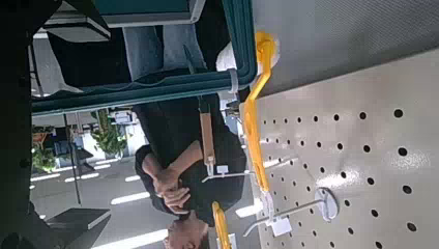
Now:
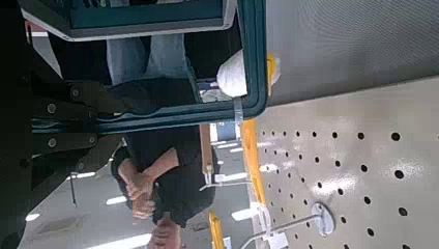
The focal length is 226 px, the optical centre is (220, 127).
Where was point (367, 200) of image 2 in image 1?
[370, 181]
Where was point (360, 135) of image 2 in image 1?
[362, 115]
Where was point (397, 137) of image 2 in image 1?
[399, 114]
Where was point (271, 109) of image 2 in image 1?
[271, 96]
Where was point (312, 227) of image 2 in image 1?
[315, 213]
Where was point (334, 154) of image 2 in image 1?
[336, 137]
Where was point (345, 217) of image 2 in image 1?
[348, 200]
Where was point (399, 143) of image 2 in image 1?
[401, 121]
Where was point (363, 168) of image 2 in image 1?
[366, 149]
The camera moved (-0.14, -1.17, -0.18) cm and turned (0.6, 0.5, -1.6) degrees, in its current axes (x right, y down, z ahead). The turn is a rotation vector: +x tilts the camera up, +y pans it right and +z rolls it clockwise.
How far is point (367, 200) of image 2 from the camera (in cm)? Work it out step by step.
Match in image 1: (370, 181)
Lens distortion: small
Without the rotation = (370, 181) rotated by (-0.6, -0.5, 1.6) degrees = (366, 187)
Disparity in y = 187 - 200 = -13 px
Pixels from centre = 187 - 127 = 60 px
Depth = (focal length * move down - pixels from centre * move ahead) / disparity = (226 * (-1.17) - 60 * (-0.18)) / (-13) = (-264.42 - (-10.8)) / (-13) = -253.62 / (-13) = 19.5 cm
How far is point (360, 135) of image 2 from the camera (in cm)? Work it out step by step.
Match in image 1: (362, 115)
Lens distortion: small
Without the rotation = (362, 115) rotated by (-0.6, -0.5, 1.6) degrees = (359, 121)
Disparity in y = 121 - 135 = -14 px
Pixels from centre = 121 - 127 = -6 px
Depth = (focal length * move down - pixels from centre * move ahead) / disparity = (226 * (-1.17) - (-6) * (-0.18)) / (-14) = (-264.42 - 1.08) / (-14) = -265.5 / (-14) = 19.0 cm
